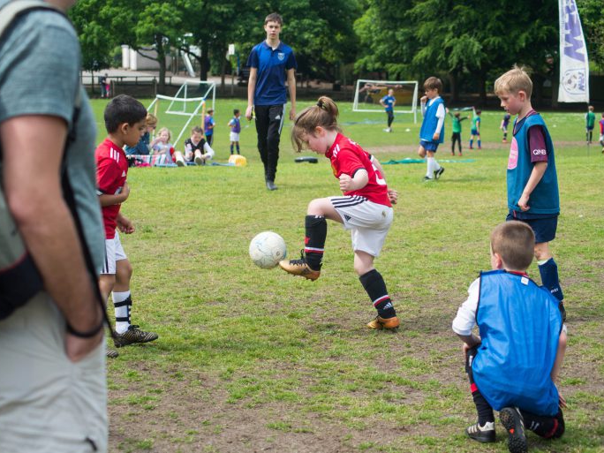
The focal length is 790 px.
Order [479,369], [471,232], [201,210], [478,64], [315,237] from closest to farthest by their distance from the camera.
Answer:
[479,369] → [315,237] → [471,232] → [201,210] → [478,64]

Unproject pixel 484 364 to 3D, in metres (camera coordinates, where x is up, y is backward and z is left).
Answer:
(-0.68, -3.91, -0.90)

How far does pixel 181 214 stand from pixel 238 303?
174 inches

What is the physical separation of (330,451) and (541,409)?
1.04 m

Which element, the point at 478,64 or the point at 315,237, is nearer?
the point at 315,237

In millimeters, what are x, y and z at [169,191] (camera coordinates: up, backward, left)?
(572, -12855, 2137)

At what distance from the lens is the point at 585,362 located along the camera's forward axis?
16.7 feet

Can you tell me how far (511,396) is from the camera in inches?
150

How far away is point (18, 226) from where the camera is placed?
1.90 metres

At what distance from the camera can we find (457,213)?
10756mm

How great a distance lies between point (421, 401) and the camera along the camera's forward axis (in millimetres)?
4511

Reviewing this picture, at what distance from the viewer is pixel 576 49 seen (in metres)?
17.9

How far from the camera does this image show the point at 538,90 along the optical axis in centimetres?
5567

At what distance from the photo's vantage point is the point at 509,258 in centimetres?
404

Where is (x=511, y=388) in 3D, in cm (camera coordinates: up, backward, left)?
(-78, -379, -101)

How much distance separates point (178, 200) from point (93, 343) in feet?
32.5

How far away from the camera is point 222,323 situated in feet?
19.8

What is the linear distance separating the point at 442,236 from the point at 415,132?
85.5 ft

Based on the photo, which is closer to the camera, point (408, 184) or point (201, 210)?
point (201, 210)

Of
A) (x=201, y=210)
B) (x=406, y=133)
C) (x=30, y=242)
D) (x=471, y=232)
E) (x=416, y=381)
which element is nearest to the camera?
(x=30, y=242)

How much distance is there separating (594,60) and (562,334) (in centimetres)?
5044

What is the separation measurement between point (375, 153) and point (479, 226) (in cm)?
1487
